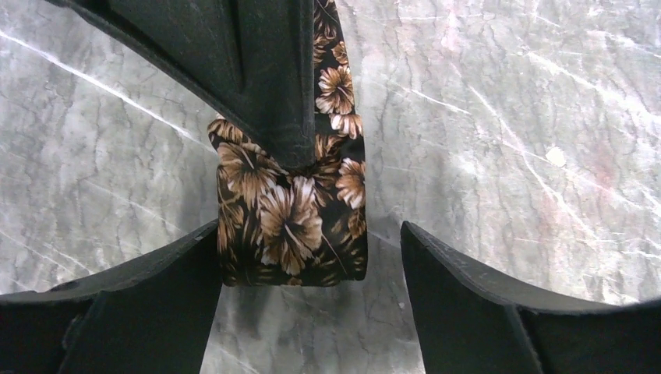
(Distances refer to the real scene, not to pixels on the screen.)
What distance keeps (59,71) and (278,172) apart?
5.42 inches

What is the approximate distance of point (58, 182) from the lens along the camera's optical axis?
0.15 m

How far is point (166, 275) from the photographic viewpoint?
91 mm

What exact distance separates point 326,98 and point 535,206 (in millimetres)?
118

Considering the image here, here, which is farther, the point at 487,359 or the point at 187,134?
the point at 187,134

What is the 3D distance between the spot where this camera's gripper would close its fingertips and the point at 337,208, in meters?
0.04

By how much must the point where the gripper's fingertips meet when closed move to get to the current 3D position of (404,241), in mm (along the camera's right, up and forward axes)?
(38, -5, -4)

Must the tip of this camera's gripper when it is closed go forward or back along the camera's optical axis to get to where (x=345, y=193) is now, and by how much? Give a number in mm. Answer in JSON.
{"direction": "back", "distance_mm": 35}

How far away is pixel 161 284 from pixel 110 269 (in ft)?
0.05

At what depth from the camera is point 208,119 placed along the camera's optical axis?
16.4 cm

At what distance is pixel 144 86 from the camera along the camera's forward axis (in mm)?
166

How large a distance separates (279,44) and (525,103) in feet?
0.50

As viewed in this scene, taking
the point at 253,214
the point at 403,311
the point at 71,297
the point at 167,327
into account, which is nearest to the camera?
the point at 71,297

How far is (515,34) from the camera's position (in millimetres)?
183

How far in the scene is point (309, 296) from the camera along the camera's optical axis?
0.496ft

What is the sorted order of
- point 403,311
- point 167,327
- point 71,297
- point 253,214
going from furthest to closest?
1. point 403,311
2. point 253,214
3. point 167,327
4. point 71,297

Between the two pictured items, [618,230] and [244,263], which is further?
[618,230]

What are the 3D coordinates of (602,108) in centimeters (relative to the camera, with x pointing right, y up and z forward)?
(14.5, 4.3, 17.7)

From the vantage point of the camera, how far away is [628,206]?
0.549ft

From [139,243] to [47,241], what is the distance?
1.61 inches

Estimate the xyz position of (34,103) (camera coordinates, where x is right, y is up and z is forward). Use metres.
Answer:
(-0.143, 0.042, 0.162)

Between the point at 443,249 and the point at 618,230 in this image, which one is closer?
the point at 443,249

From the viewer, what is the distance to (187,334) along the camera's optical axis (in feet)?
0.34

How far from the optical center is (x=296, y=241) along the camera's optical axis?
0.11m

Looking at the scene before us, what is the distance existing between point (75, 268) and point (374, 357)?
0.454ft

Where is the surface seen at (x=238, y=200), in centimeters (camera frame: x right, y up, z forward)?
(-3.1, -0.4, 11.6)

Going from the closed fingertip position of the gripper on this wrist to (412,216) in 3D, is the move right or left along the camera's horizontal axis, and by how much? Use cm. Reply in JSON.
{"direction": "right", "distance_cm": 4.6}
